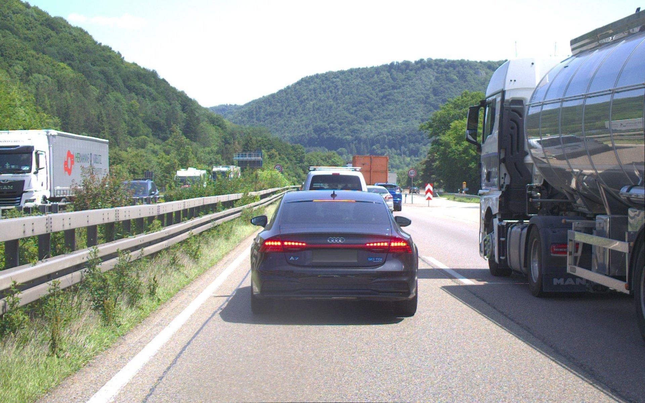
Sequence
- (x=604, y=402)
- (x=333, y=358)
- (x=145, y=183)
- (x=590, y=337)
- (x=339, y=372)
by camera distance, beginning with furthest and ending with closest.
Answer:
(x=145, y=183), (x=590, y=337), (x=333, y=358), (x=339, y=372), (x=604, y=402)

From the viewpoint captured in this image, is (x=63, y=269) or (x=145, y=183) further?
(x=145, y=183)

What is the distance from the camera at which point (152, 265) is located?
616 inches

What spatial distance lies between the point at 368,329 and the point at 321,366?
2.66 metres

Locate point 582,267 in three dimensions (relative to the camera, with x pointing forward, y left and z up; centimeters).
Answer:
(1452, -330, -87)

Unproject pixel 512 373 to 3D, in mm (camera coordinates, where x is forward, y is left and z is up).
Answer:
(9208, -1534, -1404)

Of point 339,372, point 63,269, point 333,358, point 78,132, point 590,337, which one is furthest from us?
point 78,132

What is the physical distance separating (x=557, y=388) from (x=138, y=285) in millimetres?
5681

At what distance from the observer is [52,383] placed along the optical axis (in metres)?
8.20

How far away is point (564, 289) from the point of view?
1446 cm

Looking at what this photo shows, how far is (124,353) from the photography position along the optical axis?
34.0 ft

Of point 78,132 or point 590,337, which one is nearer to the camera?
point 590,337

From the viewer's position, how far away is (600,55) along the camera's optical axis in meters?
15.1

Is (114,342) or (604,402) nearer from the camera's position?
(604,402)

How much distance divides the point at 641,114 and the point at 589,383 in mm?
3574

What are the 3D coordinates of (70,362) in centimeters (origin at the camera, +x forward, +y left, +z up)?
(889, 193, -127)

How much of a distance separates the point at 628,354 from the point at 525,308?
3.72 metres

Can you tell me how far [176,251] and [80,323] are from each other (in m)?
9.14

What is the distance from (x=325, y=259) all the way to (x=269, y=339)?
38.0 inches

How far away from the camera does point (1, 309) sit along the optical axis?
8.84m

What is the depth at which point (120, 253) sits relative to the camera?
45.7 feet

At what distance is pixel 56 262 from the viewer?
12009 millimetres

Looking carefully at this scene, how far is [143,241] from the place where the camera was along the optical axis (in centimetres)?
1570
